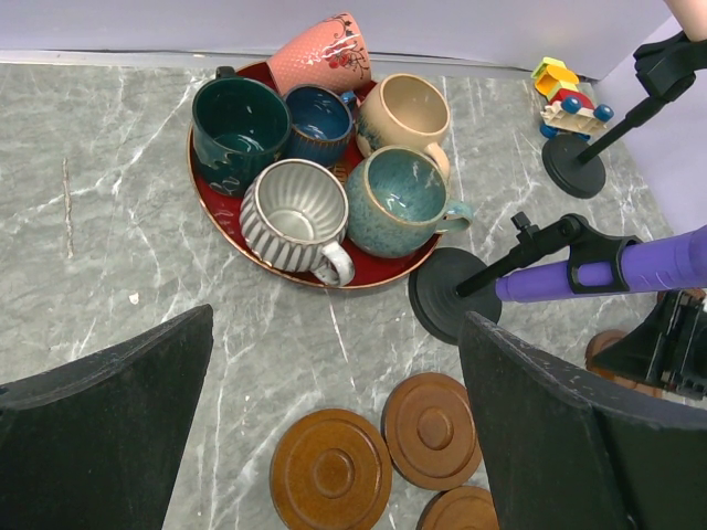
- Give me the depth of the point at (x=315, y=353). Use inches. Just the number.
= 16.6
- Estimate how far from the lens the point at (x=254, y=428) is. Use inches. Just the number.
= 14.9
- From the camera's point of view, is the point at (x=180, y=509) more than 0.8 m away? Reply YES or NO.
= NO
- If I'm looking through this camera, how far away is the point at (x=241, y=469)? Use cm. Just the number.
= 36.2
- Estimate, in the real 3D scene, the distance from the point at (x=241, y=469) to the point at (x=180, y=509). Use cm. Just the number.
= 5.3
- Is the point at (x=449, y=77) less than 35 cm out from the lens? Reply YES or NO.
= NO
